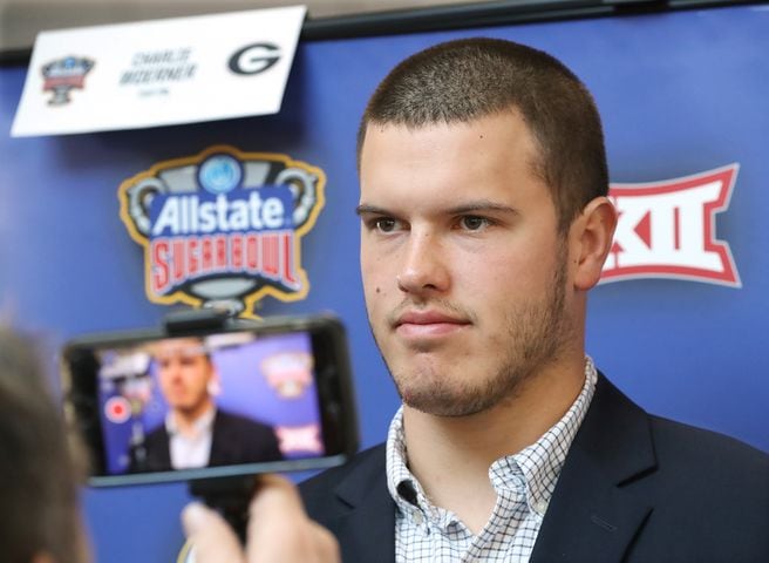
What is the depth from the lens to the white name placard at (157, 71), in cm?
177.0
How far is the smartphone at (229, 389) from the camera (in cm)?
128.3
